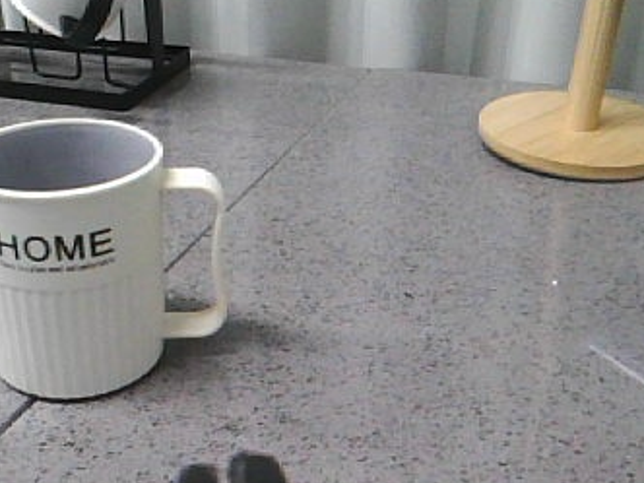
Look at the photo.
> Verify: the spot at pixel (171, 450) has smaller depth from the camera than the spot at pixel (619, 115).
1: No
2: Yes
2
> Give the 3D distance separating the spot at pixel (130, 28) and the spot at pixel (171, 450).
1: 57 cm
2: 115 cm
1
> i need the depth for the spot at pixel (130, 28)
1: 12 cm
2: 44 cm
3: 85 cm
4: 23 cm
3
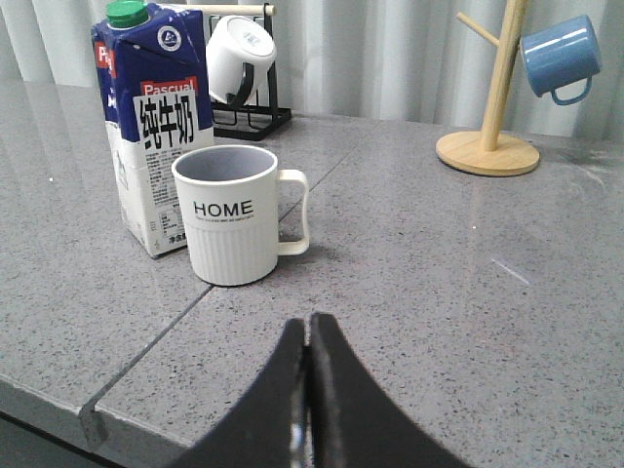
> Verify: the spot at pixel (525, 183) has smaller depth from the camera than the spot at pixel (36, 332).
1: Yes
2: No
2
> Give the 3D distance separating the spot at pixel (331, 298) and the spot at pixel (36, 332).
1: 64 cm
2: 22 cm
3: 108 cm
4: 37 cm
2
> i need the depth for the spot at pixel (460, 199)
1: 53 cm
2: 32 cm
1
